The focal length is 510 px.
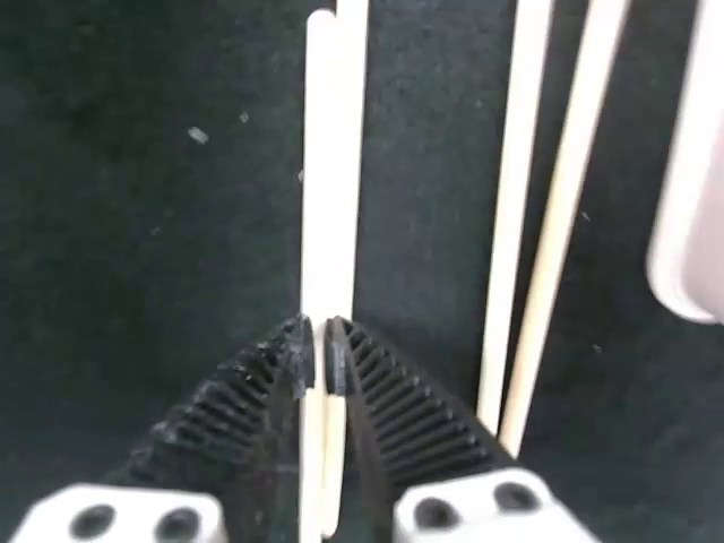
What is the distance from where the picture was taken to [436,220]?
12.5 centimetres

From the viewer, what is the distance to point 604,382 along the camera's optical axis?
0.14 m

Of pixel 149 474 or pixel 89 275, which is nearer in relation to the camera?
pixel 149 474

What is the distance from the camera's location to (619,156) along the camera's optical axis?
0.398 ft

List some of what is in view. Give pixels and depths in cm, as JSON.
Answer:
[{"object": "held chopsticks", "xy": [334, 170], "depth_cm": 12.0}]

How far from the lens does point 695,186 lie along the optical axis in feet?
0.41

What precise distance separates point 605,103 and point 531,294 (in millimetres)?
49

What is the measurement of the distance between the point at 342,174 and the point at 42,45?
0.223 feet

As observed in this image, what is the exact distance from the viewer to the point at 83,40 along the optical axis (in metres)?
0.11

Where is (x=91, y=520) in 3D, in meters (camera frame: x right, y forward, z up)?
(-0.037, 0.073, -0.036)

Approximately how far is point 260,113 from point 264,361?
0.05 meters

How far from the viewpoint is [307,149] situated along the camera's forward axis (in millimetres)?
118

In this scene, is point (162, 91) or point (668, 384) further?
point (668, 384)

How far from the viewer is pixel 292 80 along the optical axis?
0.11m

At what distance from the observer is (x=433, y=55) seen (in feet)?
0.37

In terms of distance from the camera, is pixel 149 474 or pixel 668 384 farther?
pixel 668 384

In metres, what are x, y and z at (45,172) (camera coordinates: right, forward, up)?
(-0.070, 0.116, 0.021)

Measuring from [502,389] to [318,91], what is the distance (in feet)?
0.31
